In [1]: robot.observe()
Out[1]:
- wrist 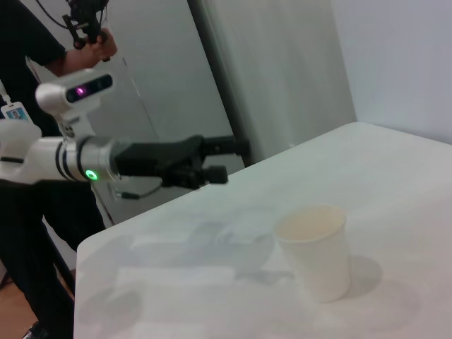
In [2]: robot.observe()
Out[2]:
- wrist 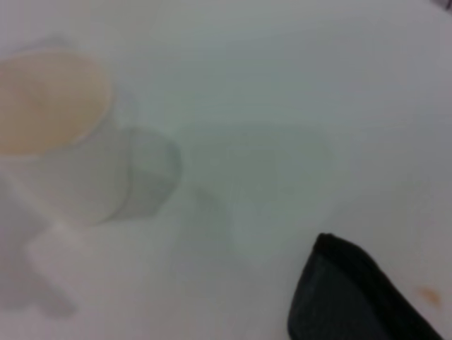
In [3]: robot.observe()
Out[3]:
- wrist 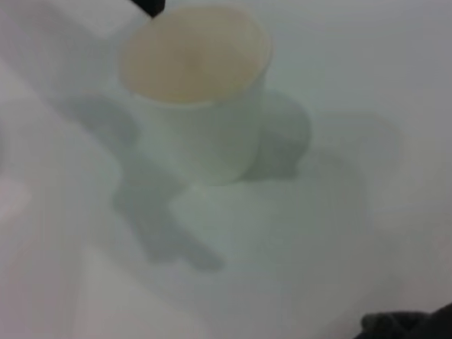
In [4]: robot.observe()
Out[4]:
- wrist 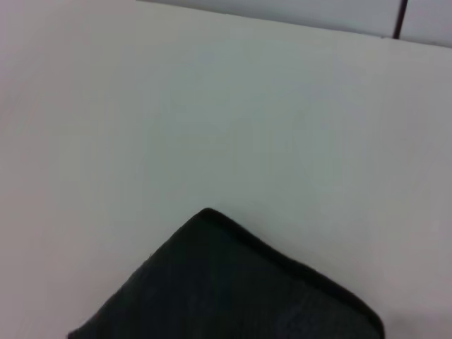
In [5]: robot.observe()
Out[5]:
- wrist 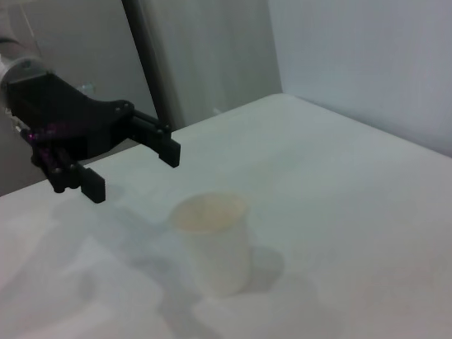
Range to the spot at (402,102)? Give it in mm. 663 millimeters
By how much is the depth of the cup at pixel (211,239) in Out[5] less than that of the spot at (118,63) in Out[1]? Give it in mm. 1745 millimeters
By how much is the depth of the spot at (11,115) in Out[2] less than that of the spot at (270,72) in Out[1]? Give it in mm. 1507 millimeters
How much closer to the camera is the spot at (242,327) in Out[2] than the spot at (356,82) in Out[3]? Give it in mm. 87 millimeters
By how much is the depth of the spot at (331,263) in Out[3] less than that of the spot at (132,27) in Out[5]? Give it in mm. 2087 millimeters
